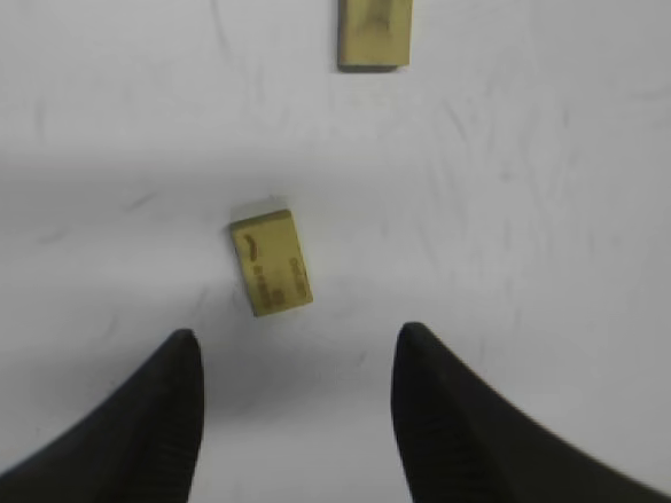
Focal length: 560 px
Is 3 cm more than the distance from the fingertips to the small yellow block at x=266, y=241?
No.
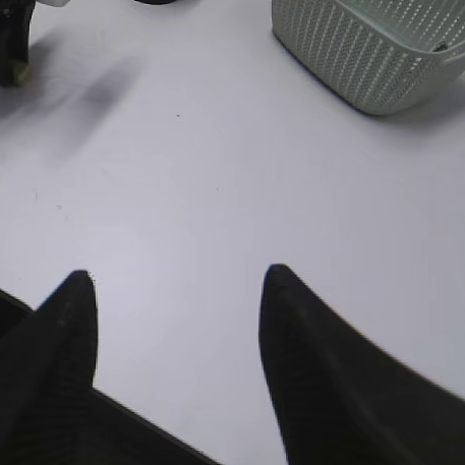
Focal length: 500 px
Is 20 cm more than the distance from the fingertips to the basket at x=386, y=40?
No.
